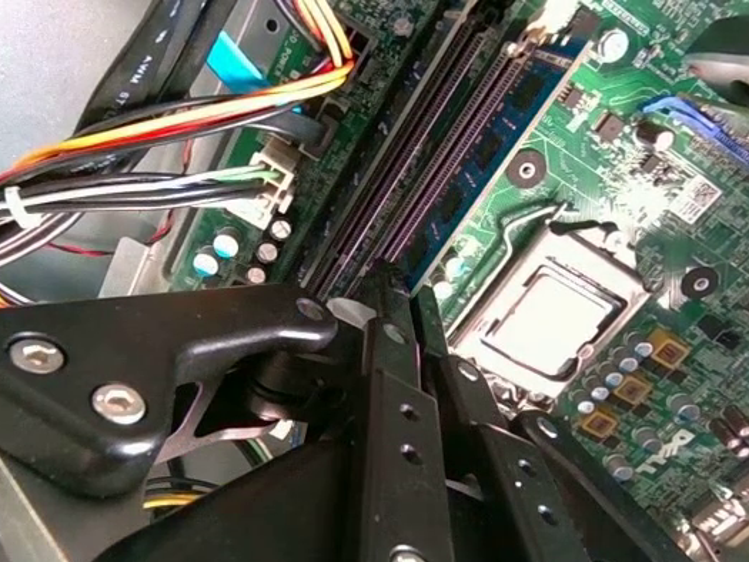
- Toward the motherboard at pixel (601,217), how far does the square silver processor socket at pixel (565,298) need to go in each camera direction: left/right, up/down, forward/back? Answer in cm.
- right: 0.8 cm; up: 2.5 cm; back: 1.0 cm
- Quick one: the square silver processor socket narrower than 7.8 cm? Yes or no?
- yes
